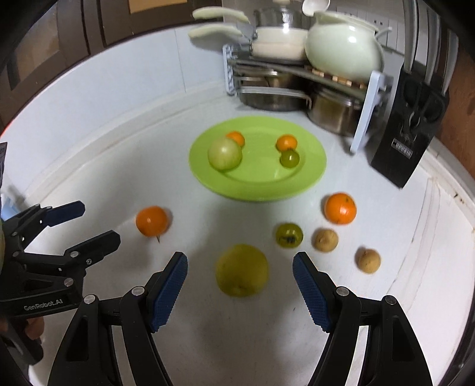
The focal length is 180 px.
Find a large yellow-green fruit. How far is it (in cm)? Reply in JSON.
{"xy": [243, 267], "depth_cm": 14.3}
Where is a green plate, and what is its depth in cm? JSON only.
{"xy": [259, 178], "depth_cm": 25.7}
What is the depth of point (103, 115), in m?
0.318
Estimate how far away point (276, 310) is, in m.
0.156
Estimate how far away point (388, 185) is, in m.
0.247
